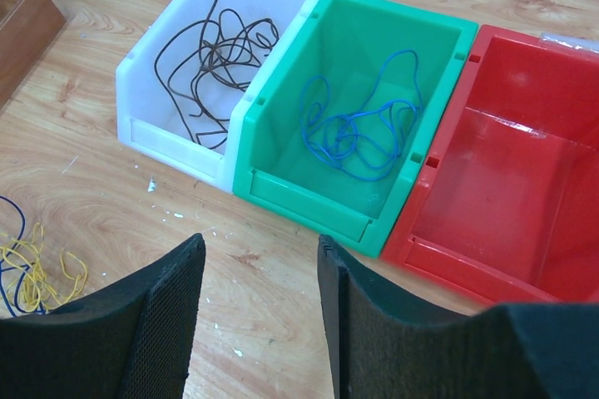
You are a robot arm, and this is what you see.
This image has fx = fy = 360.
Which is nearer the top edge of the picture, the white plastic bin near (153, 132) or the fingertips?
the white plastic bin near (153, 132)
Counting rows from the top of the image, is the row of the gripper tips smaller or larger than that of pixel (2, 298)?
smaller
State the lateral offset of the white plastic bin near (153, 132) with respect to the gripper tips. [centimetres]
left 9.7 centimetres
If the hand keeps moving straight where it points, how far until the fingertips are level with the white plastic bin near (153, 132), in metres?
approx. 0.153 metres
